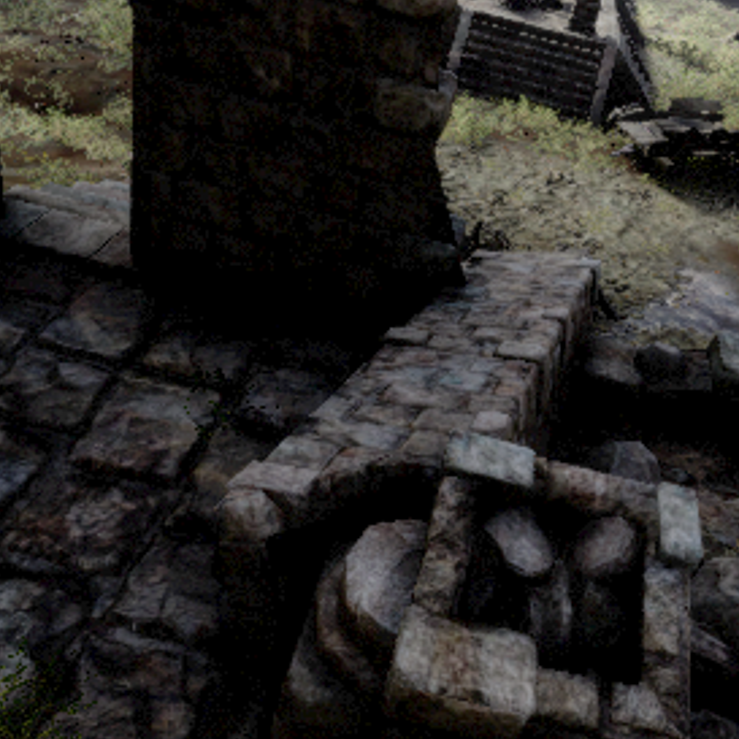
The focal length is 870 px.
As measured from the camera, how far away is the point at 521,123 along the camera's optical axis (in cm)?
1971

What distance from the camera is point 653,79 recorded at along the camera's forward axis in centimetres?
2478

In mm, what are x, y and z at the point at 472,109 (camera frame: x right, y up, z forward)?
(2492, 6158, 20019)

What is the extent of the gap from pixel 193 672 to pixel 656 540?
10.1ft

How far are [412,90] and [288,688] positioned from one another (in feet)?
16.4

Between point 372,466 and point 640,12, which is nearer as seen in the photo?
point 372,466

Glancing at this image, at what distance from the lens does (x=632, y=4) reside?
30540mm

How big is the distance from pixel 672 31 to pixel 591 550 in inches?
1216

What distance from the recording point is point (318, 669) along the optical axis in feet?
14.5

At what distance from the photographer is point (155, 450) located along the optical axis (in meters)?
7.22

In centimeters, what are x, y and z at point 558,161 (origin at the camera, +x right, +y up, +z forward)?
(419, 458, 1839)

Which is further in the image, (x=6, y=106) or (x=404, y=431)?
(x=6, y=106)

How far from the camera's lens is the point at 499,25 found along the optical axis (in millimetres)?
21095

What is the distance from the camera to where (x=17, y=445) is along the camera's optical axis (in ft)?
23.1

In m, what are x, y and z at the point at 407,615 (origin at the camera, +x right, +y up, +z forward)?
(0.20, -1.13, 4.05)

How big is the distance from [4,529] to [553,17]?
2025 centimetres

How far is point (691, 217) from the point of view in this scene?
1716 centimetres

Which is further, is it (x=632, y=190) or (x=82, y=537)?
(x=632, y=190)

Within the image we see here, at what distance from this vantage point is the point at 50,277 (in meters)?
8.94

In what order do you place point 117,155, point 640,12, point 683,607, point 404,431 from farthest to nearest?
point 640,12, point 117,155, point 404,431, point 683,607

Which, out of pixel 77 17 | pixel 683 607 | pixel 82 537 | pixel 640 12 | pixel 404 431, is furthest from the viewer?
pixel 640 12

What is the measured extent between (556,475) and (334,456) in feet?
4.82

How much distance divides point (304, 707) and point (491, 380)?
2789mm
